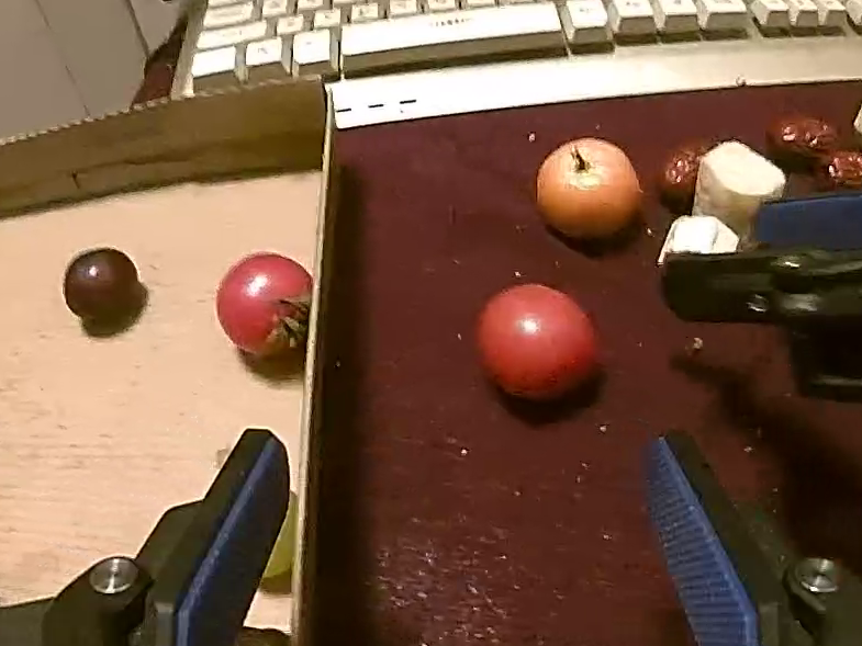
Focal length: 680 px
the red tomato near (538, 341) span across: 0.031 m.
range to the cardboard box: 0.182 m.
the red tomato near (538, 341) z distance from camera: 0.172 m.
